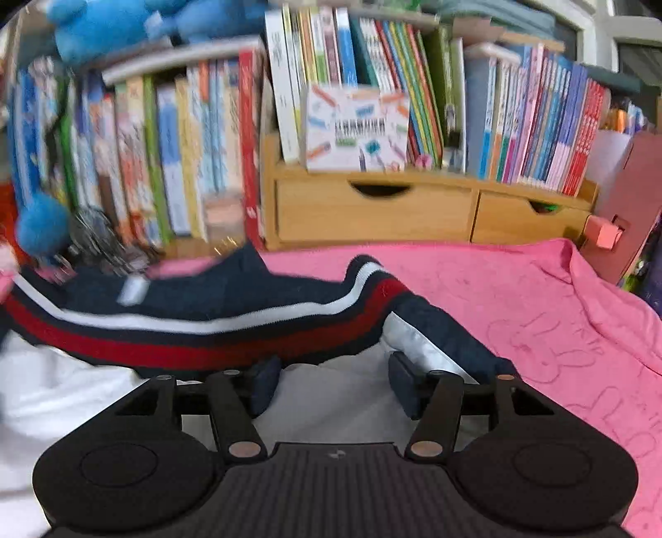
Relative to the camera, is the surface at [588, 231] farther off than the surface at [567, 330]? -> yes
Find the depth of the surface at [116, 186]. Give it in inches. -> 12.1 inches
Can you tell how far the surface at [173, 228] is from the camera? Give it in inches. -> 14.2 inches
